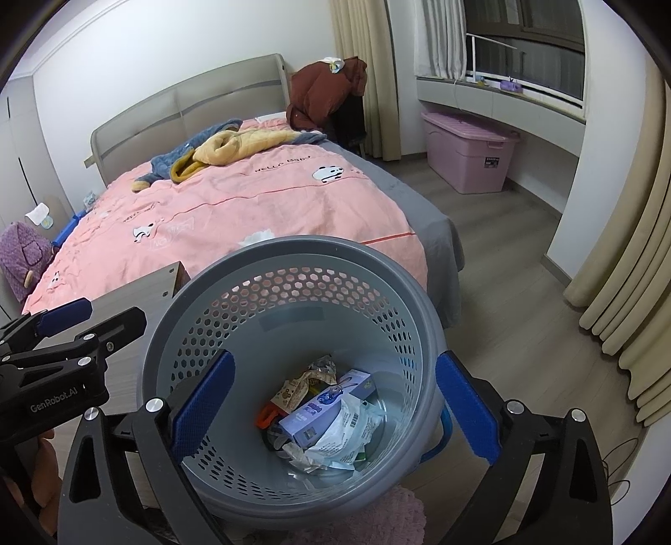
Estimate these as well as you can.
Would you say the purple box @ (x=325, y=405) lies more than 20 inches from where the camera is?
no

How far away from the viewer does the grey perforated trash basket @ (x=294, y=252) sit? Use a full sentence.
The range from the camera to the grey perforated trash basket @ (x=294, y=252) is 27.4 centimeters.

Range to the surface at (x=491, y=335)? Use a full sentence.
The distance between the lens and the surface at (x=491, y=335) is 81.2 centimeters.

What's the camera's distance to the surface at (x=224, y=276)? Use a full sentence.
The camera is separated from the surface at (x=224, y=276) by 26.6 centimeters.

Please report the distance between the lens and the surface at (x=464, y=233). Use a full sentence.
Relative to the camera, the surface at (x=464, y=233) sits at a depth of 124.4 centimeters.

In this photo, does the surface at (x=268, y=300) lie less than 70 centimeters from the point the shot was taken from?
yes

